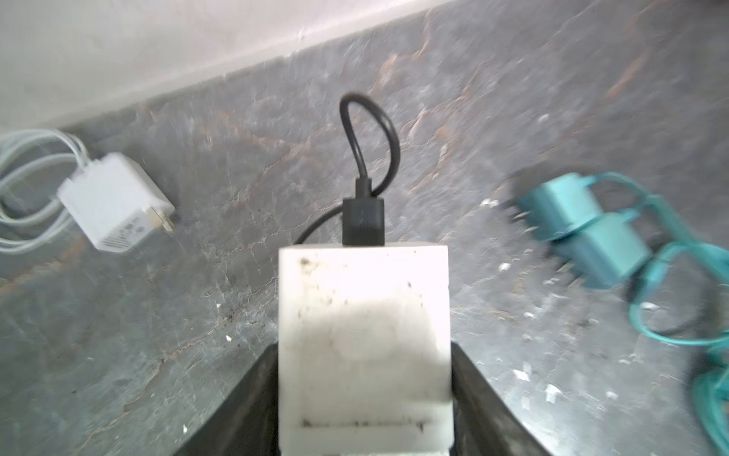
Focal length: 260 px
How far off is the spot at [617, 231] from whoever took this picture (m)? Leave out the unit.
0.198
camera to the spot at [596, 340] distance pls
Answer in m. Leave out the unit.
0.202
Say whether the spot at [80, 211] is located less than 0.4 metres from the camera that shot this.
Yep
